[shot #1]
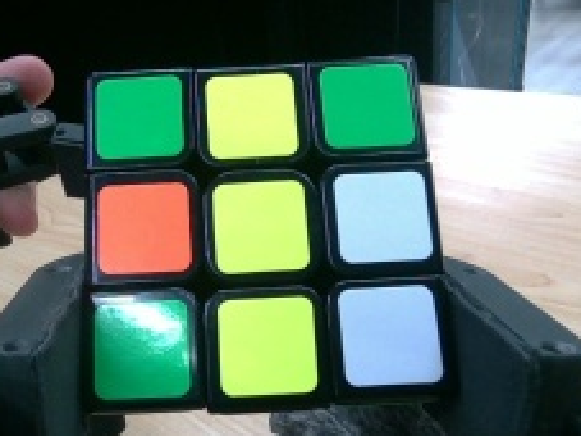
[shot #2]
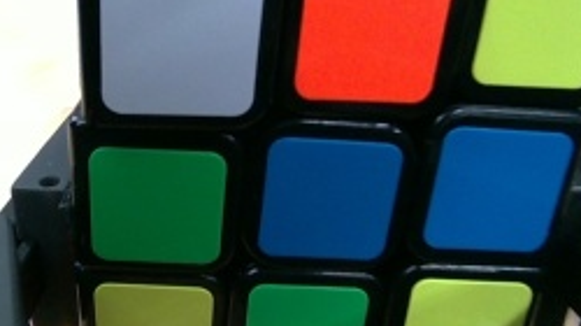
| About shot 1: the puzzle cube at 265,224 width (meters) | 0.058 |
